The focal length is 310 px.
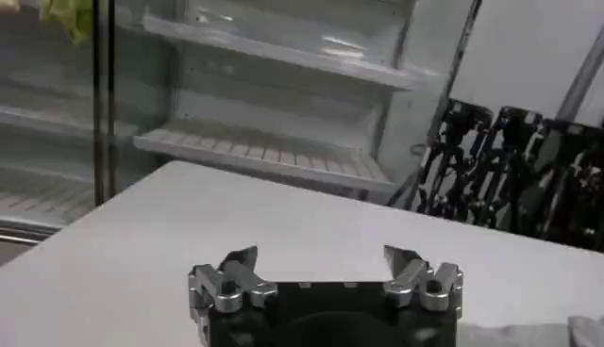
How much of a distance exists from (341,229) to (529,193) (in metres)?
1.291

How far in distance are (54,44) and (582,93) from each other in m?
2.383

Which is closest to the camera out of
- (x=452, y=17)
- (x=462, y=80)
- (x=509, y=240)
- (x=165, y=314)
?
(x=165, y=314)

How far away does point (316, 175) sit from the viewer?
1.081 m

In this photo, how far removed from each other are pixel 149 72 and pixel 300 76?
0.585 m

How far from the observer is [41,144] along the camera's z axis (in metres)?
0.994

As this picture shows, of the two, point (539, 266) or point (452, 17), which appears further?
point (452, 17)

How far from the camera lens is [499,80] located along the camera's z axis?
5.294 feet

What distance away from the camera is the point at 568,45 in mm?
1588

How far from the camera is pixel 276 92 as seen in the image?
1.343 meters

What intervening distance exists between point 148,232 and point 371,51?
47.81 inches

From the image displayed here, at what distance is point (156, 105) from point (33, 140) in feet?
1.292

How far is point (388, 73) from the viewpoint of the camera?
3.324ft

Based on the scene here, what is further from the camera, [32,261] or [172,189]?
[172,189]

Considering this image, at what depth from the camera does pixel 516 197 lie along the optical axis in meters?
1.419

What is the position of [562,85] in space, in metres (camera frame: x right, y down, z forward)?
(1.391, -0.496, 1.659)

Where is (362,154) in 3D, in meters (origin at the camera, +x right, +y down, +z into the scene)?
(0.272, -0.106, 1.415)

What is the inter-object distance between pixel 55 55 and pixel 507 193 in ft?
6.071

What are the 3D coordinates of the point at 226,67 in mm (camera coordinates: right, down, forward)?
(-317, -460, 1296)

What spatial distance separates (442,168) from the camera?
1.227 m

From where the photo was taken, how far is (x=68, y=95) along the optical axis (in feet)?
3.325

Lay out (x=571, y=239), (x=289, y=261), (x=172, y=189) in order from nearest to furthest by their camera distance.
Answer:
(x=289, y=261) → (x=172, y=189) → (x=571, y=239)

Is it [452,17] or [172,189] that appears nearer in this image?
[172,189]
